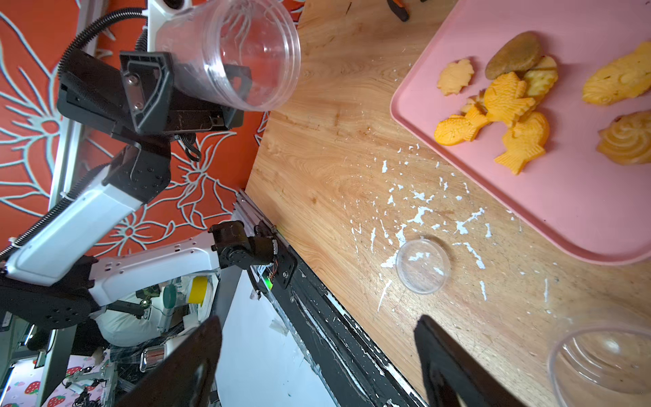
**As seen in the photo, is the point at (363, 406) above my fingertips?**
no

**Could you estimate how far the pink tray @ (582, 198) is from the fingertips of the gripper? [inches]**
around 10.7 inches

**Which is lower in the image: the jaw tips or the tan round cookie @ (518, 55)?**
the jaw tips

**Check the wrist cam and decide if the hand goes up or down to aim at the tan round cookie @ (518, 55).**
up

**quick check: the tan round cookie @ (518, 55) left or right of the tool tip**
right

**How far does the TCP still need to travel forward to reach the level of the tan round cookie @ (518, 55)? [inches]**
around 8.8 inches

